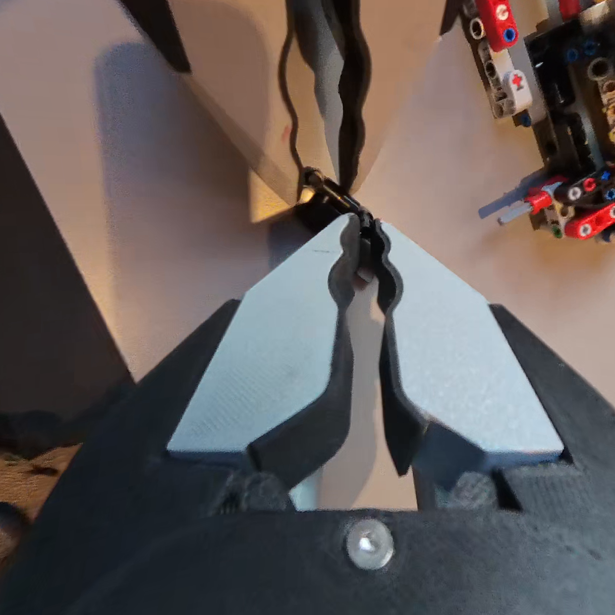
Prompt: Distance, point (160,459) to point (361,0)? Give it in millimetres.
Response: Around 101 mm, point to point.

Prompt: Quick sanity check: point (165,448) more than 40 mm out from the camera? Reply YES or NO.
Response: YES

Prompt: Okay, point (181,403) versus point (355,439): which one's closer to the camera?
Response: That would be point (181,403).

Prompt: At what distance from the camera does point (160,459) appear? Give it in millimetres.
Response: 70 mm from the camera.

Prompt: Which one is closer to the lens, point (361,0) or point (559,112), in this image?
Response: Pretty sure it's point (361,0).

